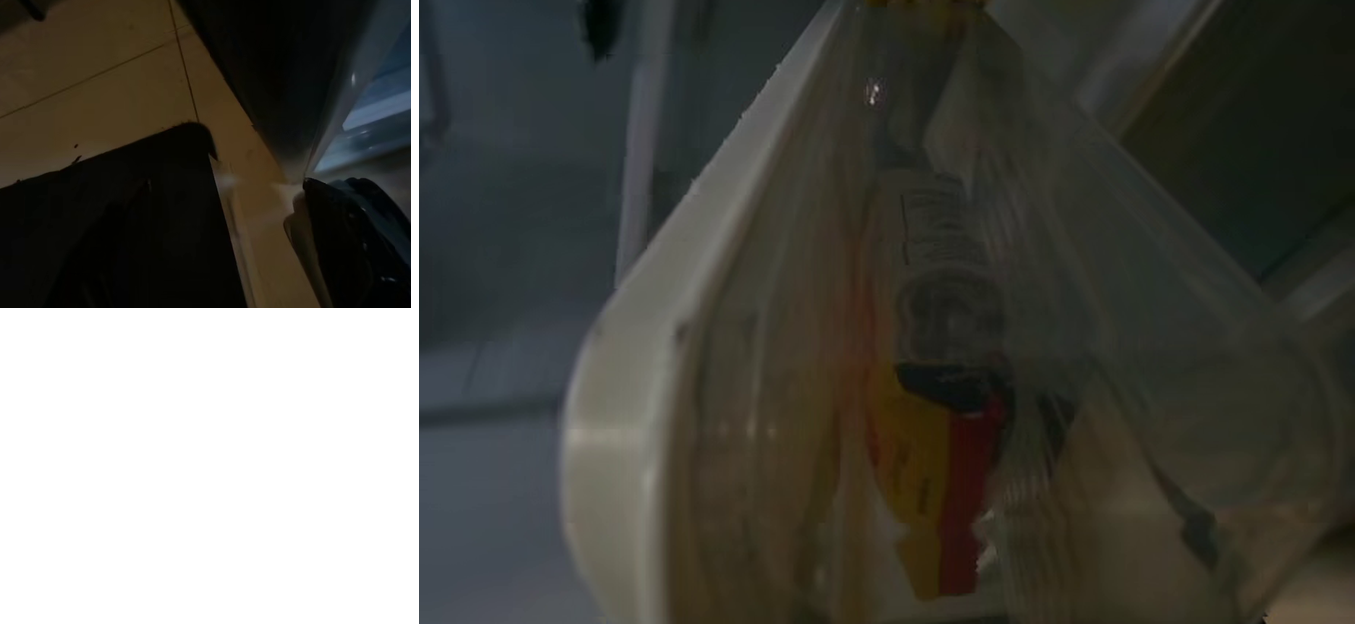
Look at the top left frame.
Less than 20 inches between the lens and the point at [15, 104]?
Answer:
no
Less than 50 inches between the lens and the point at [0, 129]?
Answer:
yes
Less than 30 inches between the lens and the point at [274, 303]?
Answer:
yes
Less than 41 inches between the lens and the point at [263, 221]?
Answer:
yes
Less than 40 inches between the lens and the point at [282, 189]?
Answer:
yes
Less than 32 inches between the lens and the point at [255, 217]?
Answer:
yes
